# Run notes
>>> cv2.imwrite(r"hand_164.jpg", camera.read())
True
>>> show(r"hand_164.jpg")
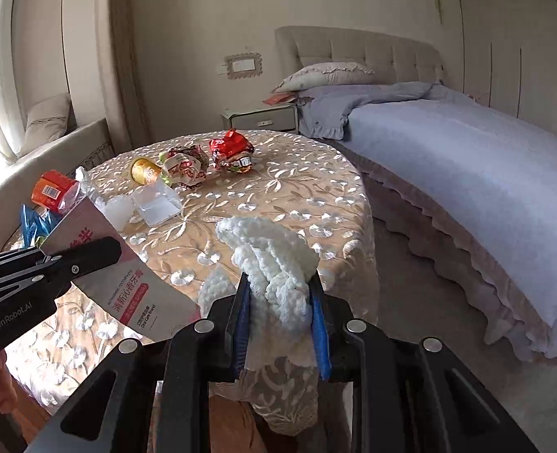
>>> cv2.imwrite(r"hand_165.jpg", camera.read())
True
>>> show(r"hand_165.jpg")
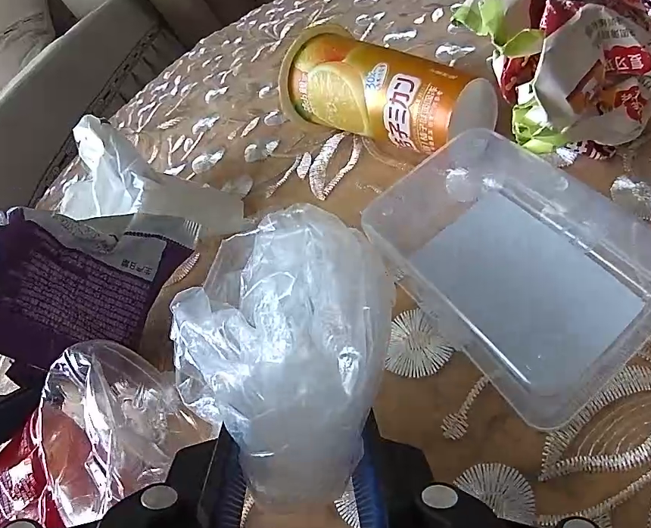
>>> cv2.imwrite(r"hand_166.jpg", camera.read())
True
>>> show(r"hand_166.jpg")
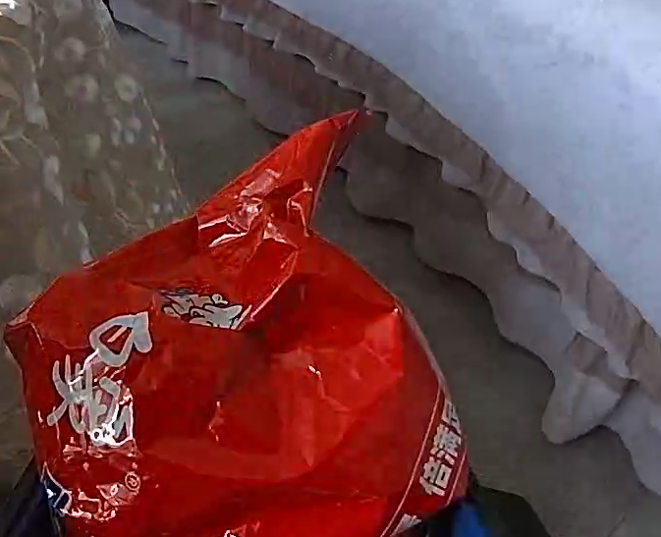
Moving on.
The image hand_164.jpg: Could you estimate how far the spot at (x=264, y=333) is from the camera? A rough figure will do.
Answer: Estimated at 100 mm.
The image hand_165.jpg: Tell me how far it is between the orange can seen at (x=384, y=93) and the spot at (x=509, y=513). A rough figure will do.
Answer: My estimate is 150 mm.
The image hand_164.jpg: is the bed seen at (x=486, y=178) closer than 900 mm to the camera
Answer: Yep
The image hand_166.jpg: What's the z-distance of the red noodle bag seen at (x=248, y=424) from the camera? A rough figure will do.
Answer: Close to 80 mm.
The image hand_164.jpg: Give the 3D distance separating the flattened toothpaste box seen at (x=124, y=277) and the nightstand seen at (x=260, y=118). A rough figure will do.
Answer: They're about 1598 mm apart.
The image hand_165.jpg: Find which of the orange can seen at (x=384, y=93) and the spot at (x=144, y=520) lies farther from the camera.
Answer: Probably the orange can seen at (x=384, y=93).
